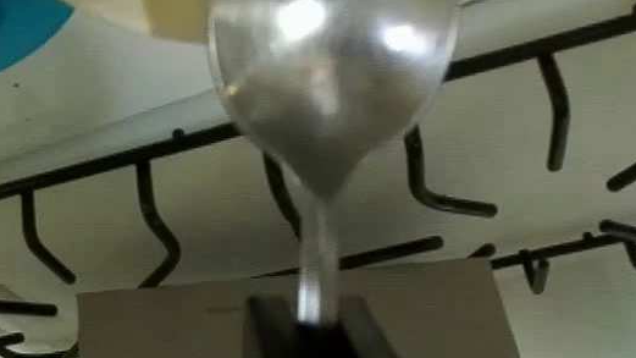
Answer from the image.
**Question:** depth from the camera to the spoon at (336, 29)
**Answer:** approx. 16.2 centimetres

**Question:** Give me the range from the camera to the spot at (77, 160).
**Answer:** approx. 39.8 centimetres

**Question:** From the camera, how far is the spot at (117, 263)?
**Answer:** approx. 45.0 centimetres

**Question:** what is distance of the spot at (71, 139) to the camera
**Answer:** approx. 39.6 centimetres

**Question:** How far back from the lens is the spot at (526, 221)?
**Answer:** approx. 54.4 centimetres

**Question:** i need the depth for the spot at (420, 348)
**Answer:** approx. 45.3 centimetres

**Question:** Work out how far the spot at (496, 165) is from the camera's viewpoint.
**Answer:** approx. 47.3 centimetres

